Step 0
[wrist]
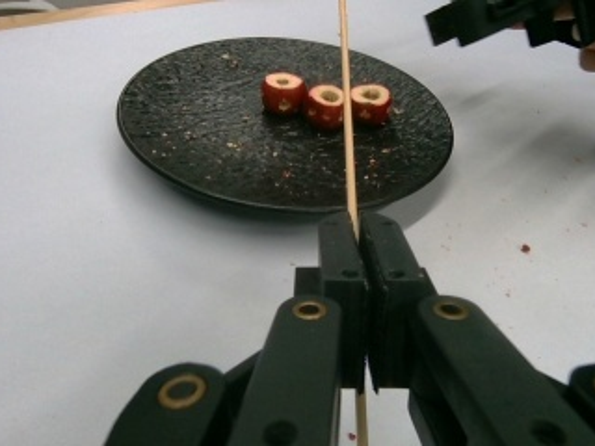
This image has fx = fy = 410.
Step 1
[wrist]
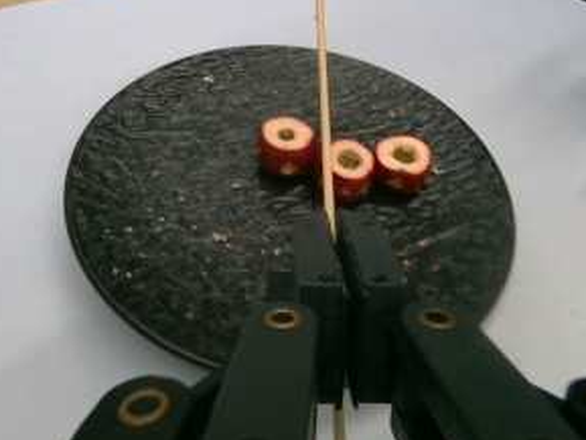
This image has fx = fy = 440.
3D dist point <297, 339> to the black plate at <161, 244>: 0.131 m
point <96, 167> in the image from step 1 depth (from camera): 0.197 m
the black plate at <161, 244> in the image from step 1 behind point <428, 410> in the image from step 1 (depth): 0.118 m
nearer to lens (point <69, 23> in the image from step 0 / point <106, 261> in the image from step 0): point <106, 261> in the image from step 0
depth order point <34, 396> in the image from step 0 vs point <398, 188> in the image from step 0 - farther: point <398, 188> in the image from step 0
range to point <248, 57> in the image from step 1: 0.267 m
